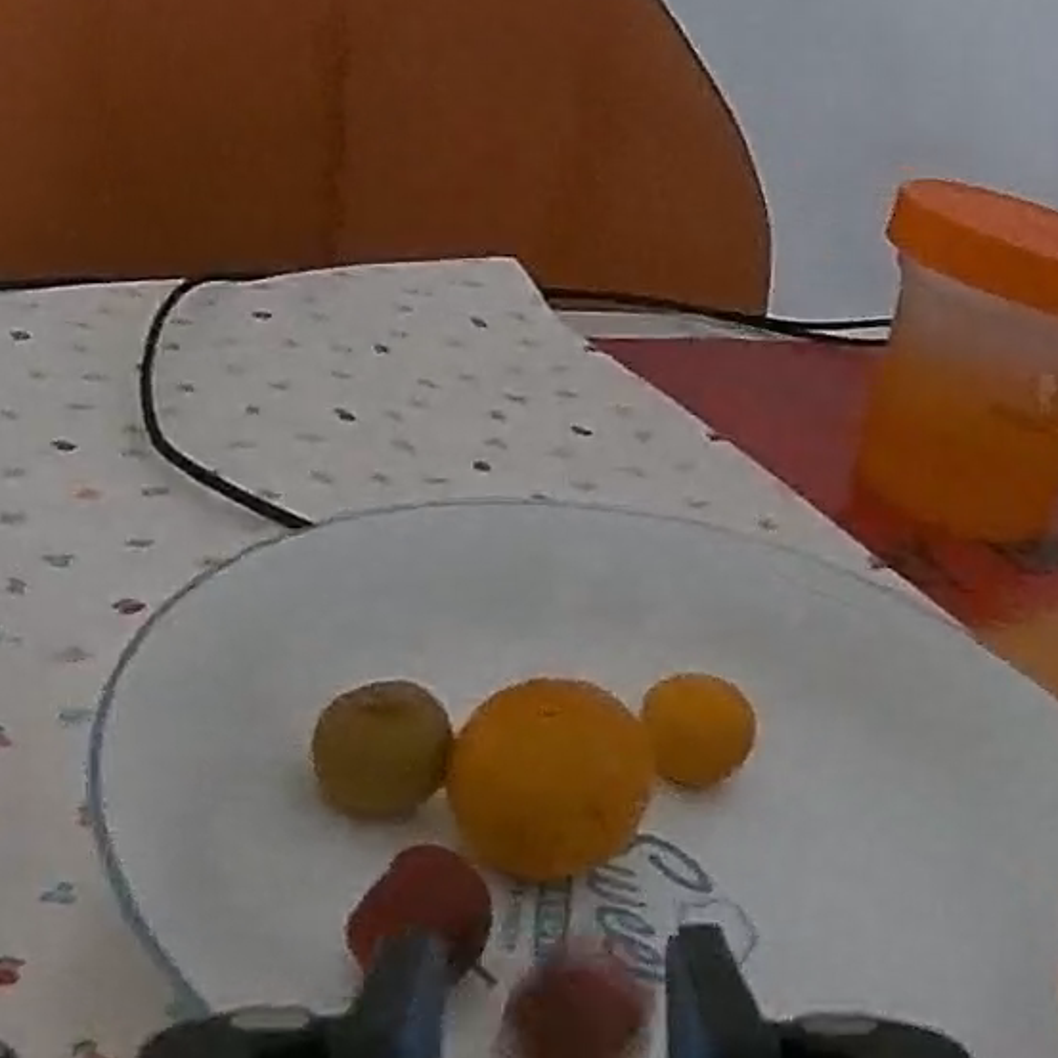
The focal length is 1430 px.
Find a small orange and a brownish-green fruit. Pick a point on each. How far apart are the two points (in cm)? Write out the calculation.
Small orange: pixel (697, 724), depth ≈ 30.0 cm
Brownish-green fruit: pixel (375, 745), depth ≈ 26.6 cm
Offset in the image plane ≈ 6.3 cm
Depth offset = 30.0 - 26.6 = 3.4 cm
Straight-line distance = √(offset in the image plane² + depth offset²) = √(6.3² + 3.4²) = 7.2 cm
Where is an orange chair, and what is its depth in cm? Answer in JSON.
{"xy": [339, 81], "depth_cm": 73.4}
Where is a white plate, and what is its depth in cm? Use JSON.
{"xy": [925, 683], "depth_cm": 32.0}
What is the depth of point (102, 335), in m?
0.468
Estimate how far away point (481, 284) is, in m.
0.572
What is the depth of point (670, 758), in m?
0.302
